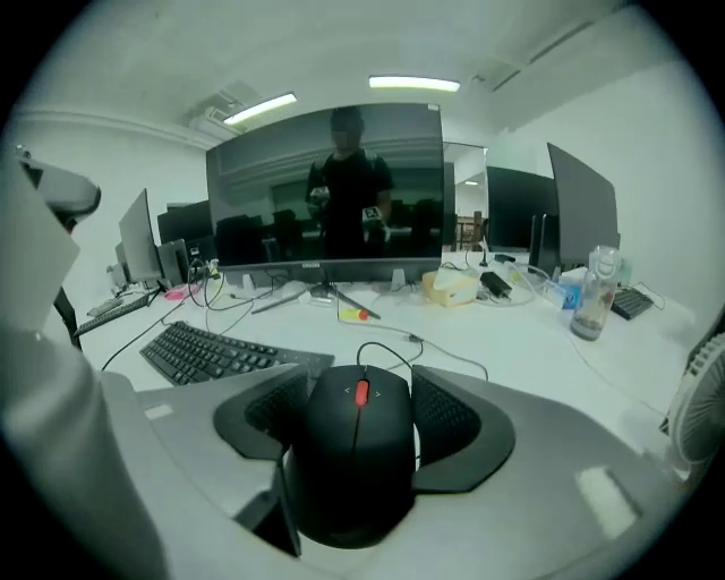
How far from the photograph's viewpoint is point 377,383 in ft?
0.266

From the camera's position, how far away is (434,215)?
33.7cm

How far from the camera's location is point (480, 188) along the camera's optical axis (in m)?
2.580

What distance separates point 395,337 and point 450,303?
173 millimetres

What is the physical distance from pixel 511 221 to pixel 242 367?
100.8cm

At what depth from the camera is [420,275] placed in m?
0.532

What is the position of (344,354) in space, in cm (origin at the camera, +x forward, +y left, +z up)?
(26.6, 3.1, -11.4)

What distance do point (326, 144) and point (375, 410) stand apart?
427 mm

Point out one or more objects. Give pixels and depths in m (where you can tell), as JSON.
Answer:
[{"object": "white desk", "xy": [510, 351], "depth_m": 0.227}, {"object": "black computer mouse", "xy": [357, 453]}]

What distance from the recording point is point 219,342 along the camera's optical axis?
24.0 centimetres

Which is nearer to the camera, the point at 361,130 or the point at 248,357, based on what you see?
the point at 248,357

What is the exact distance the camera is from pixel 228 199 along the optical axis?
349 millimetres

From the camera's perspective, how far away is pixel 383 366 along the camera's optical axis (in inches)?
9.36

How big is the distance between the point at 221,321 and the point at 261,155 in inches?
16.46

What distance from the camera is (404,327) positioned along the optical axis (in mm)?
323

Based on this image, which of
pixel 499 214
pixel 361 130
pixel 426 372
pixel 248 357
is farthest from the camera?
pixel 499 214

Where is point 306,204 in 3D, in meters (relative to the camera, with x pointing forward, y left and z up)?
(0.346, 0.126, 0.174)

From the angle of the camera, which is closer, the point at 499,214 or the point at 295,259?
the point at 295,259
